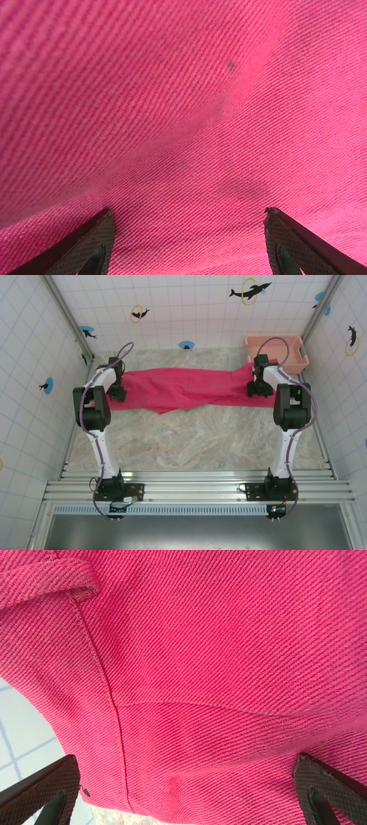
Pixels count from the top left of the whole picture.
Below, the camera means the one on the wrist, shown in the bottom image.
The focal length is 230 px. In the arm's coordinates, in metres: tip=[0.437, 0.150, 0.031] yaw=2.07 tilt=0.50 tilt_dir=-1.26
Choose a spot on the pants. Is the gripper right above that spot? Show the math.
Pants: at (217, 664)
Going straight down, the gripper lands at: (193, 757)
Gap right in the image ≈ 0.008 m
Gap up in the image ≈ 0.042 m
Image right, in the arm's axes = (cos(yaw), sin(yaw)) = (cos(2.07), sin(2.07)) = (-0.479, 0.878)
Image up, in the arm's axes = (-sin(yaw), cos(yaw)) = (-0.878, -0.479)
Move = gap right × image right + gap up × image up = 0.008 × (-0.479, 0.878) + 0.042 × (-0.878, -0.479) = (-0.041, -0.013) m
Goal = tip + move = (0.437, 0.150) + (-0.041, -0.013) = (0.396, 0.137) m
Length of the move = √((-0.041)² + (-0.013)²) = 0.043 m
Lined up (within 0.02 m)? 0.043 ≥ 0.02, so no
